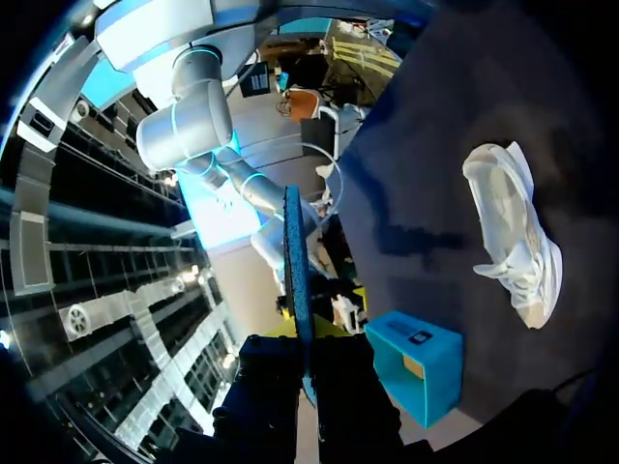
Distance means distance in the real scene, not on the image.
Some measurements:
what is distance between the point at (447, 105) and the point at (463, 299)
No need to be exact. 412 millimeters
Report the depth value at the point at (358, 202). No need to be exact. 780 millimeters
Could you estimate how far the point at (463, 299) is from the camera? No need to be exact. 356 millimeters
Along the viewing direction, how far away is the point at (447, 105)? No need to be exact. 253 millimeters
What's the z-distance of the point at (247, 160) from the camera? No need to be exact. 1985 millimeters
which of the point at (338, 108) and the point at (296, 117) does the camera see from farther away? the point at (296, 117)
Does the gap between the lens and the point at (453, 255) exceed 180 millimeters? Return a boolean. true
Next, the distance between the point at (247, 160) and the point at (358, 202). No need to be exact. 1611 millimeters
